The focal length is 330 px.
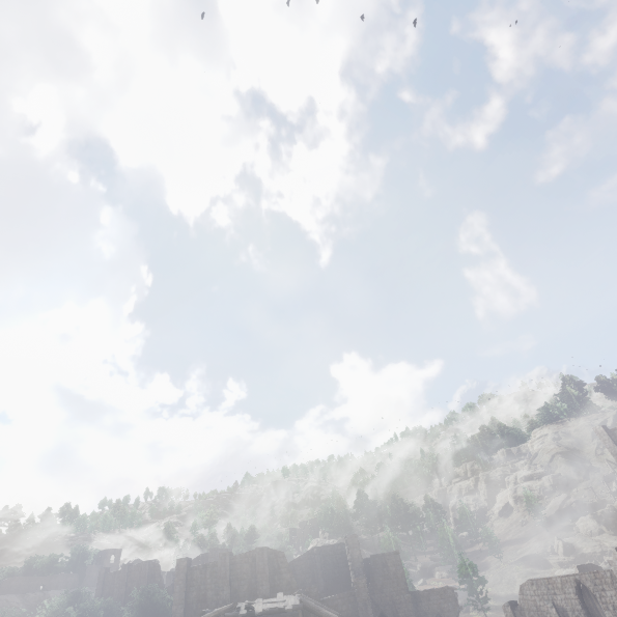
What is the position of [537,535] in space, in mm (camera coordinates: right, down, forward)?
(52262, 52600, 77487)

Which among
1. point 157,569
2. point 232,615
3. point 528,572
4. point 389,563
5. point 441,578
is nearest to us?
point 232,615

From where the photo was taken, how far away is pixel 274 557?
1430 inches

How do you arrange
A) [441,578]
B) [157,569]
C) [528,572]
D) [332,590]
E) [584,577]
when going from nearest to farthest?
1. [584,577]
2. [332,590]
3. [157,569]
4. [528,572]
5. [441,578]

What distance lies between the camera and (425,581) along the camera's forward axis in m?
74.3

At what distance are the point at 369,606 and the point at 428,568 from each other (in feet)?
204

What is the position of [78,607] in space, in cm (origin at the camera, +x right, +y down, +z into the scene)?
(-4802, 6243, 6714)

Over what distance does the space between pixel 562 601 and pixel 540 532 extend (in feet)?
192

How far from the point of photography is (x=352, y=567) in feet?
126

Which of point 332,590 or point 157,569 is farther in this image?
point 157,569

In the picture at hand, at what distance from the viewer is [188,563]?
122ft

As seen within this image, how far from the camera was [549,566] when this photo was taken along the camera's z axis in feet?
210

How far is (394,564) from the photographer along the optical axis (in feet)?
148

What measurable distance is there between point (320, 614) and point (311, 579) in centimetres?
2163

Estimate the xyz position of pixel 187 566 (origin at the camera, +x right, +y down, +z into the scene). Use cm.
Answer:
(-1374, 2920, 3667)

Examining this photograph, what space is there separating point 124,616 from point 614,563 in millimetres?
59180

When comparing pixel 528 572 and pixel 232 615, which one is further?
pixel 528 572

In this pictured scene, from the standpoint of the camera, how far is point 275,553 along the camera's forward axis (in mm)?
36546

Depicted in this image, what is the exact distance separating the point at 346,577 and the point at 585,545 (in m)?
50.8

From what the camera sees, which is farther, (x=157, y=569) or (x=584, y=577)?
(x=157, y=569)

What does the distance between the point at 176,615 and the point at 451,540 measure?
177 ft

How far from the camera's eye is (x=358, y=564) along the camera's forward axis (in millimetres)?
38415

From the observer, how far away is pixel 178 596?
34937 millimetres
